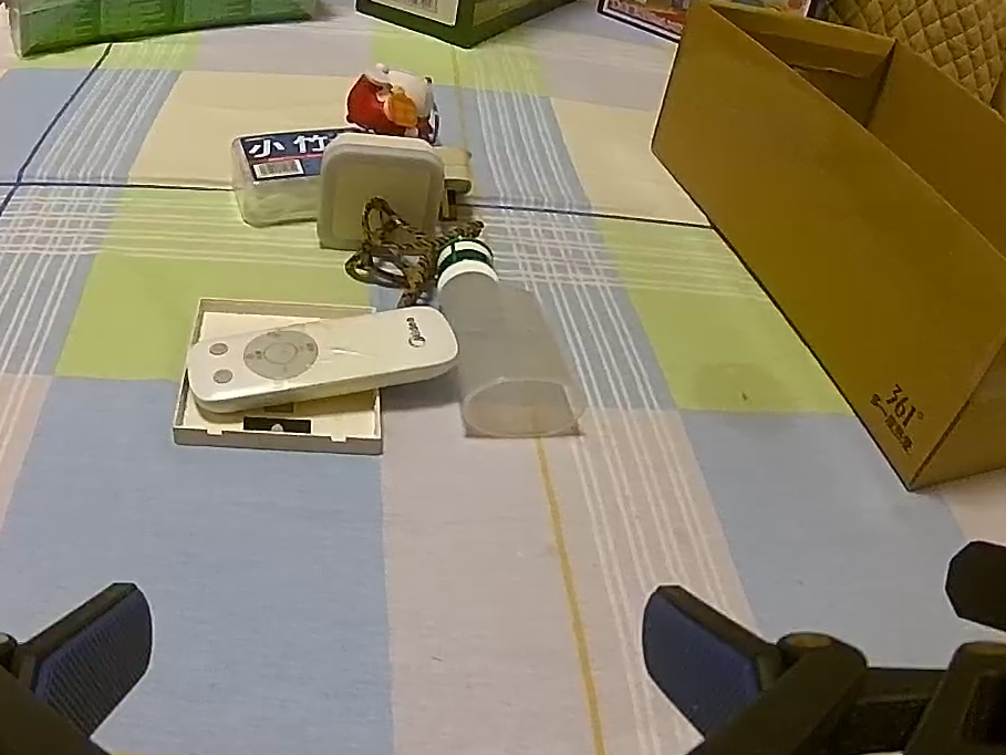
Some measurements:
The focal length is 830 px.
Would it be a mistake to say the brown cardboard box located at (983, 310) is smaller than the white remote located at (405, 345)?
yes
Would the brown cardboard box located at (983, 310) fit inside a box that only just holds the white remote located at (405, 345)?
no
